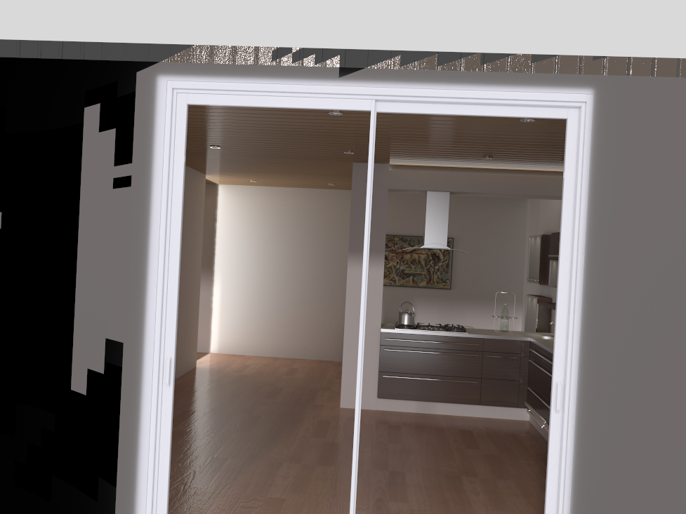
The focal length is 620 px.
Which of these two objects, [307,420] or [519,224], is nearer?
[307,420]

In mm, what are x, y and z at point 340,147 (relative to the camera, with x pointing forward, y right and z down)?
(5921, -21, -1040)

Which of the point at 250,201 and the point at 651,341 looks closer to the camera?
the point at 651,341

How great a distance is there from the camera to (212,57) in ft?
11.2

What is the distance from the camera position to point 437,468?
16.5ft

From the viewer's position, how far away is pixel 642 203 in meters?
3.27

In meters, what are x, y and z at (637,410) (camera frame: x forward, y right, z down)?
(3.27, 1.55, 0.81)

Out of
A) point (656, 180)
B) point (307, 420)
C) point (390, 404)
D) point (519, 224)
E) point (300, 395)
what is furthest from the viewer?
point (519, 224)

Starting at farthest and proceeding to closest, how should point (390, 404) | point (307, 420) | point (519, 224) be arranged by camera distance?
1. point (519, 224)
2. point (390, 404)
3. point (307, 420)

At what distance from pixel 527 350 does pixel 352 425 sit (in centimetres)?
204

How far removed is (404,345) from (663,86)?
13.2ft

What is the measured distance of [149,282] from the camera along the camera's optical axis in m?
3.45

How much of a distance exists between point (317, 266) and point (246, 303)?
1284 millimetres

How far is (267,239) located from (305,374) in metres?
2.40

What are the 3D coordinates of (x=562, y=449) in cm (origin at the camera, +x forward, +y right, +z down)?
(333, 117, 103)

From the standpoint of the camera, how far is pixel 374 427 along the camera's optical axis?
6121 millimetres

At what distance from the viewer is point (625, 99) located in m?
3.28

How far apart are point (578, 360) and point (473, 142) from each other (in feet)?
8.37

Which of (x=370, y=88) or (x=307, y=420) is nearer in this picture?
(x=370, y=88)

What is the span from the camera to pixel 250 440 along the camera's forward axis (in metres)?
5.50

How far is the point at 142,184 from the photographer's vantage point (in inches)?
136

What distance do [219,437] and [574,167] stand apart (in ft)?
12.5

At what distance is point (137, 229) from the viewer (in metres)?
3.46
